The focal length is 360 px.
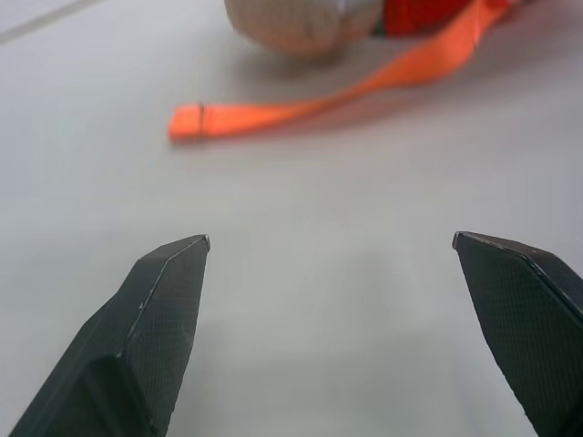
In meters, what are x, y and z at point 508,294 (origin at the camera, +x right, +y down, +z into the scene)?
(0.046, 0.016, 0.075)

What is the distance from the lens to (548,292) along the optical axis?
0.064m

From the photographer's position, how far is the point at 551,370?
64 mm

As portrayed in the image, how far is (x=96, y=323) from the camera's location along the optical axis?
2.38 inches

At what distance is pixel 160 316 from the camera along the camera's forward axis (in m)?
0.068

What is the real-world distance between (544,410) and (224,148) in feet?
0.504

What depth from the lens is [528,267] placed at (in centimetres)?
6.9

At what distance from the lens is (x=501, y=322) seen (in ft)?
0.257

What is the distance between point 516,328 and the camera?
7.3 centimetres

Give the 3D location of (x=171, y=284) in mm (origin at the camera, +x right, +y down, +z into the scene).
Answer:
(-25, 13, 73)

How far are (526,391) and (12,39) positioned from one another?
0.352 meters

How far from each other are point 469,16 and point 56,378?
7.97 inches

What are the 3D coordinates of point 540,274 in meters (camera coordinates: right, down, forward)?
(0.047, 0.010, 0.067)

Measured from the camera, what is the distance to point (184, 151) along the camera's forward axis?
17.7 centimetres

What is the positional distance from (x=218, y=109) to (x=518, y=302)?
0.503 feet

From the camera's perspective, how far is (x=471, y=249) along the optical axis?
92mm

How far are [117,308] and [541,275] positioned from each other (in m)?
0.078

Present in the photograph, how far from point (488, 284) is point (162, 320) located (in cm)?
7.2
